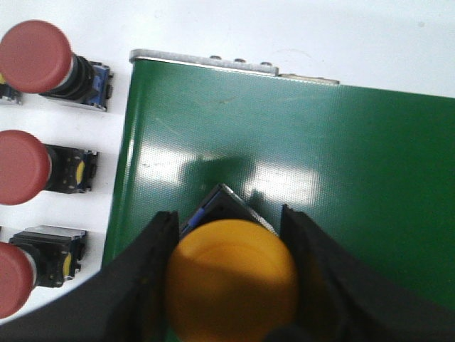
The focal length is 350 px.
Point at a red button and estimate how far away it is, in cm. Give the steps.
Position in the image: (35, 50)
Edge pixels: (36, 20), (36, 92)
Size in pixels = 92 - 20 = 72 px
Real size ≈ 3.7 cm
Distance from the camera = focal length * real size / size in pixels = 350 * 3.7 / 72 = 18.0 cm
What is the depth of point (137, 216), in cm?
18.0
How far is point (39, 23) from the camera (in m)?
0.18
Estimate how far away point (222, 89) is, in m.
0.18
